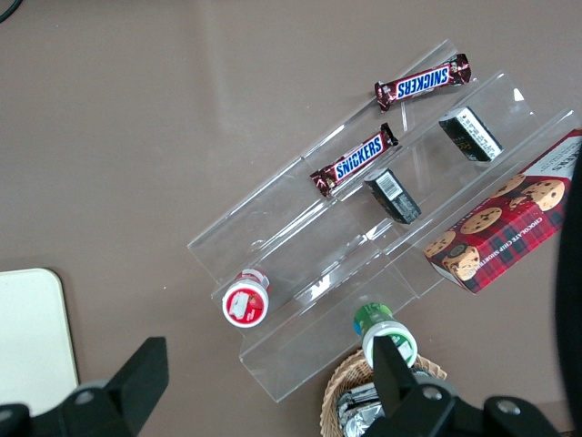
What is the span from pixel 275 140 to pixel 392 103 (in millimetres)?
186

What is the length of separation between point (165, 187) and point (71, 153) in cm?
15.2

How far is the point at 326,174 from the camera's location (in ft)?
1.650

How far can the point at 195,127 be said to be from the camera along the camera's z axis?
0.567 meters

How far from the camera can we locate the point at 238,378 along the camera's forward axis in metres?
0.608

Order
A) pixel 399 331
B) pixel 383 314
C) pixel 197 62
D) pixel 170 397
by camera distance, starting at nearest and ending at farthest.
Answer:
pixel 399 331 < pixel 383 314 < pixel 197 62 < pixel 170 397

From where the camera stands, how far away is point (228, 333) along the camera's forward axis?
1.970 feet

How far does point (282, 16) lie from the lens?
0.550 m

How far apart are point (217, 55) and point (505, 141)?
17.41 inches

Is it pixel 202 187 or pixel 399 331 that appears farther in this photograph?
pixel 202 187

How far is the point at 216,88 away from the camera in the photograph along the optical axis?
0.561 m

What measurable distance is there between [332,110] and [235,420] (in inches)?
21.23

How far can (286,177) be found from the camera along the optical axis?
573mm

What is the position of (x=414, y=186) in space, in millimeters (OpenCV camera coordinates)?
(189, -48, 579)

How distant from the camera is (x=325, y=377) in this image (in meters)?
0.614

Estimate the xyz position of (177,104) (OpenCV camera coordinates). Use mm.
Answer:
(-185, -173, 562)

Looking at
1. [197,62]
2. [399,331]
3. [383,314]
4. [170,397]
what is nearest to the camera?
[399,331]

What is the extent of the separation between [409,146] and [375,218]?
5.03 inches

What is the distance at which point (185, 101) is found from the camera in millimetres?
562

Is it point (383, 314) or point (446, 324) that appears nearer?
point (383, 314)

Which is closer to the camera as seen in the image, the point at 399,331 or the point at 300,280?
the point at 399,331

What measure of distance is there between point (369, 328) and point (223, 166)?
1.092ft

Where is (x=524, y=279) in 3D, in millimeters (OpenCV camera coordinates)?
(372, 105, 594)
